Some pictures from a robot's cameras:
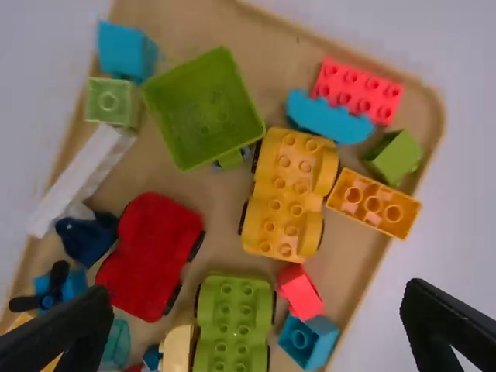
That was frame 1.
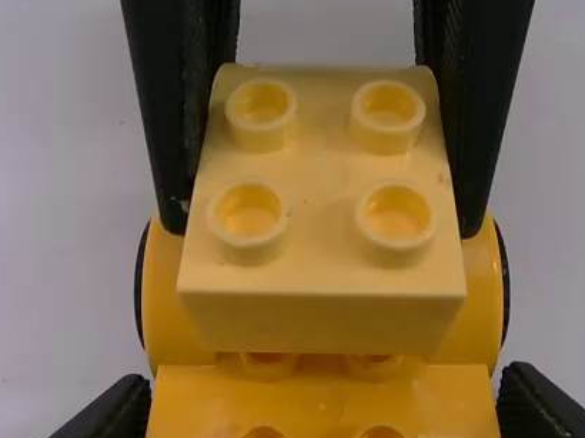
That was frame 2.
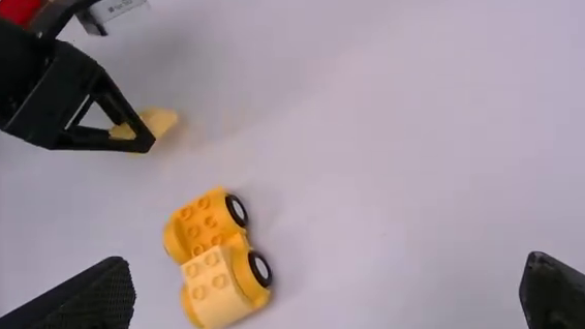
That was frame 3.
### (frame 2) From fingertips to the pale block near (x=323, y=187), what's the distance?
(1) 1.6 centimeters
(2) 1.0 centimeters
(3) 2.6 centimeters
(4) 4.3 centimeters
(4)

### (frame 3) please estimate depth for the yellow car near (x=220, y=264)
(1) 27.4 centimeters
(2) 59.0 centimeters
(1)

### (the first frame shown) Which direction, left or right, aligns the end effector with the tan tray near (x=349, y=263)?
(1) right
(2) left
(1)

